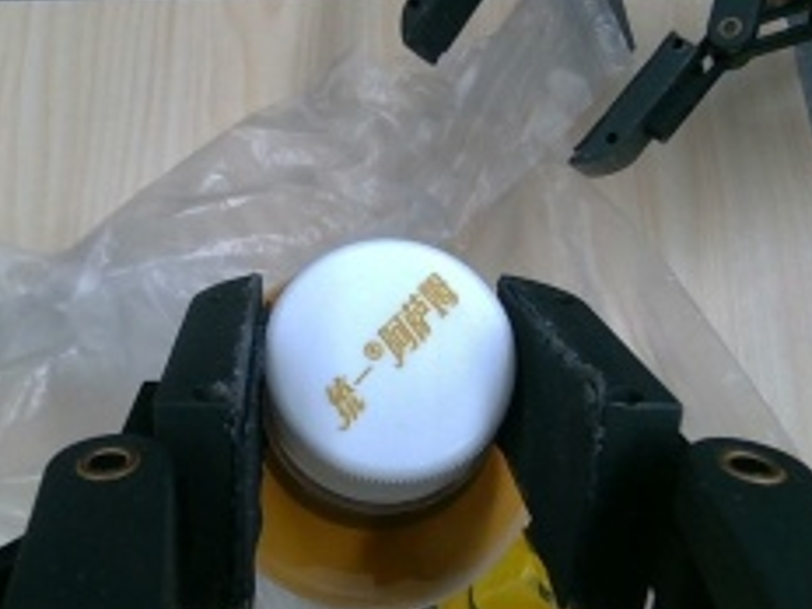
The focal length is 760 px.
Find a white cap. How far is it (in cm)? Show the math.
Location: (390, 369)
Endpoints: (390, 239), (390, 505)
Size in the image = 505 - 239 = 266 px
Physical size ≈ 3.2 cm
Distance from the camera = focal length · physical size / size in the image = 760 · 3.2 / 266 = 9.1 cm
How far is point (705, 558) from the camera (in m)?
0.063
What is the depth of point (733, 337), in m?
0.298
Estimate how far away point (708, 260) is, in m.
0.312
